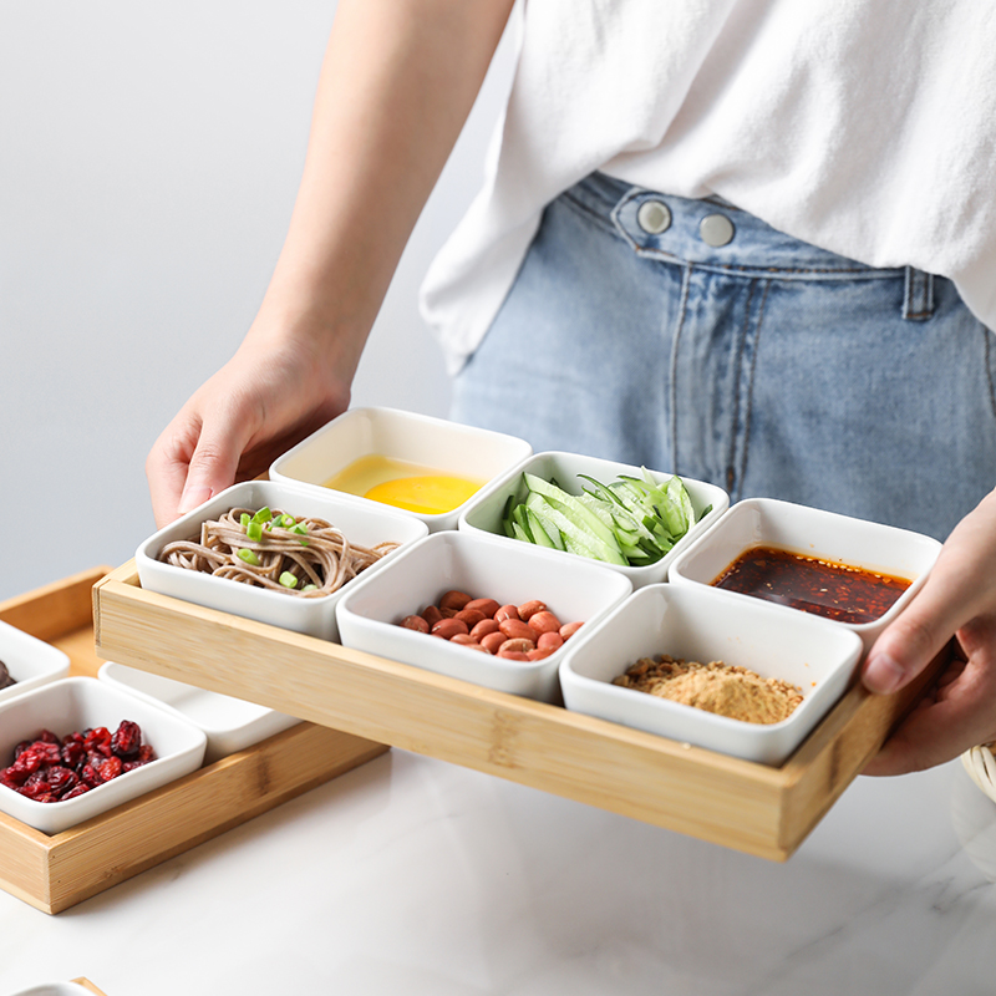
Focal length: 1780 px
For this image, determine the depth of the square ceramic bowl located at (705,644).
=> 71.4 cm
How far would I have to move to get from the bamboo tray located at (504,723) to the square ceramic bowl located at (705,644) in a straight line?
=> 10.3 cm
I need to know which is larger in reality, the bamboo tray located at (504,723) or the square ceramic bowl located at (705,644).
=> the bamboo tray
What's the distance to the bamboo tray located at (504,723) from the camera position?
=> 65.5 cm
